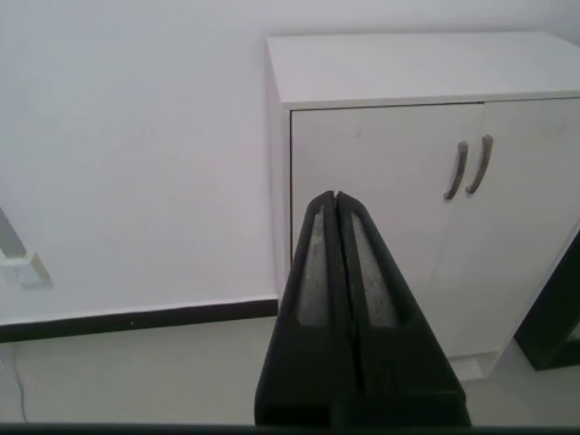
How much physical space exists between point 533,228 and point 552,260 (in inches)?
4.61

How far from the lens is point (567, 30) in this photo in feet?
2.416

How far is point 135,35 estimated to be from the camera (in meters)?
0.662

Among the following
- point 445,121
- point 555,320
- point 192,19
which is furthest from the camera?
point 555,320

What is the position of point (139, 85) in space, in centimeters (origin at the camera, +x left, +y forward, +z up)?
(26.7, 71.2, 23.5)

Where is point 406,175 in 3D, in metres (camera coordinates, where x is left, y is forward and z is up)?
(-0.158, 0.529, 0.056)

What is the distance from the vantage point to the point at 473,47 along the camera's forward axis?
62.8 cm

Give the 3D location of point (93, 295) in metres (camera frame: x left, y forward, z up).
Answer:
(0.504, 1.024, -0.201)

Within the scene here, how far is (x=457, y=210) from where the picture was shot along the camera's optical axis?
0.593 meters

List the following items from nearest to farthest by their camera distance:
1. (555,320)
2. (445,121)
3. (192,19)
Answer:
1. (445,121)
2. (192,19)
3. (555,320)

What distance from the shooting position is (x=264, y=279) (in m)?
1.069

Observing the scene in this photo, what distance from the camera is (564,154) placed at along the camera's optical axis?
56.1 centimetres

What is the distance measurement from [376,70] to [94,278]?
0.832m

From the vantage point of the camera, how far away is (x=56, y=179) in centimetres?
80.7

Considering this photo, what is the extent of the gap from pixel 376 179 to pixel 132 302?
2.627 feet

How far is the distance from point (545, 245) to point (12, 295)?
1.194 meters

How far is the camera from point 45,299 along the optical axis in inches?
39.89

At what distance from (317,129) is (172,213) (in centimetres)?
52.3

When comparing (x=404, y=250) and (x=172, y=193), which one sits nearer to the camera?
(x=404, y=250)

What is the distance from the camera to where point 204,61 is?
698 millimetres

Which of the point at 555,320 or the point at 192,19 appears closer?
the point at 192,19

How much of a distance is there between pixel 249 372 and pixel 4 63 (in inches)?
32.87
